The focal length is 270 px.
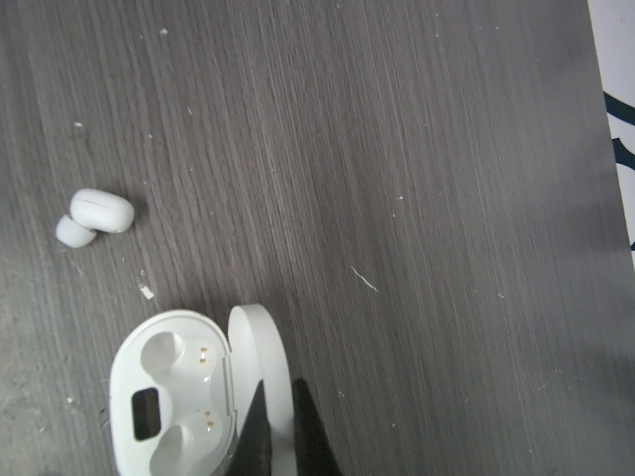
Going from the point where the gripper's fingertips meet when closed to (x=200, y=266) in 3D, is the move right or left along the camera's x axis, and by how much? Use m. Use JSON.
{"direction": "left", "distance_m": 0.043}

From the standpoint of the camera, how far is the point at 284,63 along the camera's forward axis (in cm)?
15.1

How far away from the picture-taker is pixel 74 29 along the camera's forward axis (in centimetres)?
10.4

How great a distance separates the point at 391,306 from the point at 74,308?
16.5 cm

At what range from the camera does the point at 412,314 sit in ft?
0.596

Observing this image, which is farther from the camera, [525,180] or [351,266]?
[525,180]

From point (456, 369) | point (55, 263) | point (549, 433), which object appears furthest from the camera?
point (549, 433)

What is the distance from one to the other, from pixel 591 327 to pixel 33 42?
442mm

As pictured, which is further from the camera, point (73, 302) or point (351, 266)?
point (351, 266)

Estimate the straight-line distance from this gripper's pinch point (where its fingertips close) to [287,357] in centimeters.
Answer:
4.7

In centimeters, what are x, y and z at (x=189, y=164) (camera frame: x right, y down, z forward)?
(-6.3, -3.3, 12.3)

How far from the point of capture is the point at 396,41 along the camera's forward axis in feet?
0.634

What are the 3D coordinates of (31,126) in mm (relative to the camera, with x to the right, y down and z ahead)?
(-117, -43, 95)

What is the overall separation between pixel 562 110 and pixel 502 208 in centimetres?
13.4

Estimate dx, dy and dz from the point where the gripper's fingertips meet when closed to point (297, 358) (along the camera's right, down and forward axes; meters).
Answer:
(0.003, 0.009, 0.049)

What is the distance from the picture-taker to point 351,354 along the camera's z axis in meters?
0.158

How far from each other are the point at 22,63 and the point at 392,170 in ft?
0.631

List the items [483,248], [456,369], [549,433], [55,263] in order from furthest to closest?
[549,433] → [483,248] → [456,369] → [55,263]

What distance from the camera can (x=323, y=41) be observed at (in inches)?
6.49

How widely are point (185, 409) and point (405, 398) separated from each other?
134mm

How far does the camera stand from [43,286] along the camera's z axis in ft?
0.305

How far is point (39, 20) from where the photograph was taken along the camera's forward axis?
98mm

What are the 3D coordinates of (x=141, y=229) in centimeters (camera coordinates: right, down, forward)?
(-8.0, -0.4, 11.1)

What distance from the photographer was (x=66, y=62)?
0.102 m

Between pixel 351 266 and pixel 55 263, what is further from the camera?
pixel 351 266

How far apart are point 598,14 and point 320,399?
0.481 metres

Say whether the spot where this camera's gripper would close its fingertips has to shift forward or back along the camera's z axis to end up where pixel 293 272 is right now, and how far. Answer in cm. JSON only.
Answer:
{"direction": "forward", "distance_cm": 5.1}
